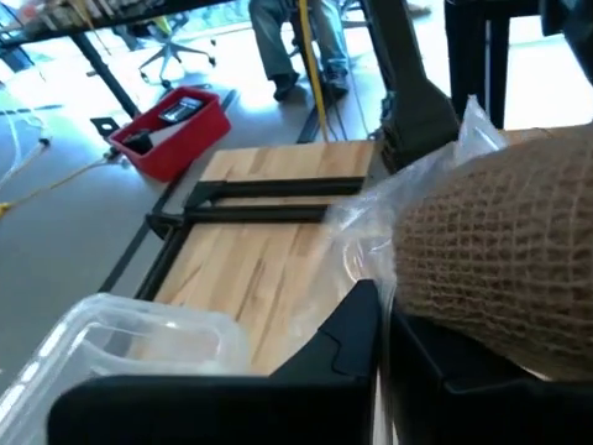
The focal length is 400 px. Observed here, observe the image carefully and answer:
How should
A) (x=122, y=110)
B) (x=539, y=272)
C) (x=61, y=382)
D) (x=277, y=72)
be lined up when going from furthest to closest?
(x=122, y=110), (x=277, y=72), (x=61, y=382), (x=539, y=272)

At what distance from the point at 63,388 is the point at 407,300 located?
1.198 feet

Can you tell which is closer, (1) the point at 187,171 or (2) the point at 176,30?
(1) the point at 187,171

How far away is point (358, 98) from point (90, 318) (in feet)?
6.724

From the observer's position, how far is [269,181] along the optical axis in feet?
2.160

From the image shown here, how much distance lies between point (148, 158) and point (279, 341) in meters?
1.934

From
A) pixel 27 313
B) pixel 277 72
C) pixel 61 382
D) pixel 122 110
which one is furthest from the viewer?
pixel 122 110

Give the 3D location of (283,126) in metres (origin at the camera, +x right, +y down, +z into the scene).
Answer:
(-0.069, -0.543, 2.291)

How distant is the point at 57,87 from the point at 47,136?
95.8 cm

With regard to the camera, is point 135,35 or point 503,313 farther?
point 135,35

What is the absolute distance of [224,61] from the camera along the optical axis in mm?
3195

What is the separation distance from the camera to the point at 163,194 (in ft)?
7.426

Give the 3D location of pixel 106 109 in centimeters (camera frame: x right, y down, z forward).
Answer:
(-149.0, -89.3, 328.4)

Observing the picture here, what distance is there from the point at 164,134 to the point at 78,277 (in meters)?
0.869

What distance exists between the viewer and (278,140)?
2.224m

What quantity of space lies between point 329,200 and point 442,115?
220 mm

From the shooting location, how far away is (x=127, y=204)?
2.308m

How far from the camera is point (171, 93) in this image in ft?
8.588

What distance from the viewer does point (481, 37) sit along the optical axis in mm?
716

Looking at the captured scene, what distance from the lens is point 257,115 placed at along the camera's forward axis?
246.5 centimetres

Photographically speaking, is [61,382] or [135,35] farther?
[135,35]

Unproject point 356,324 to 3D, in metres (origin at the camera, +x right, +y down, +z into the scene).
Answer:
(0.011, 0.019, 0.074)

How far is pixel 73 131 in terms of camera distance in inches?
127.34
